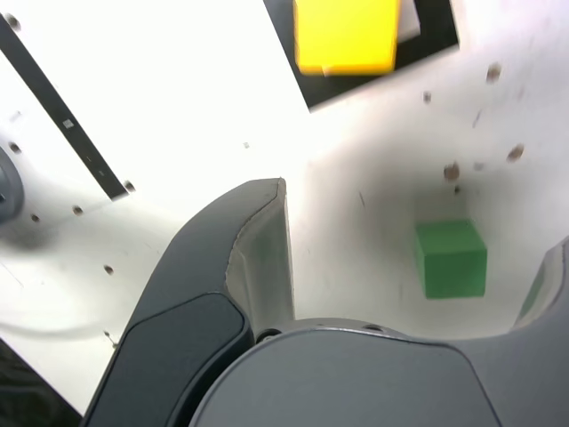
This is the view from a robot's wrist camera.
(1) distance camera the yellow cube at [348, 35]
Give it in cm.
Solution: Approximately 14 cm
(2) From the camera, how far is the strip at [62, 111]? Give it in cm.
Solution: Approximately 27 cm
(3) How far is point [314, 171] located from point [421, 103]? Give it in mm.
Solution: Approximately 85 mm
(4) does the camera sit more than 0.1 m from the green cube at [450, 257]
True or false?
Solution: True
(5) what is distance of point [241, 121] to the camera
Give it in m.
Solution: Approximately 0.25 m
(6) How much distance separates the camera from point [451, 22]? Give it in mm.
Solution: Approximately 199 mm
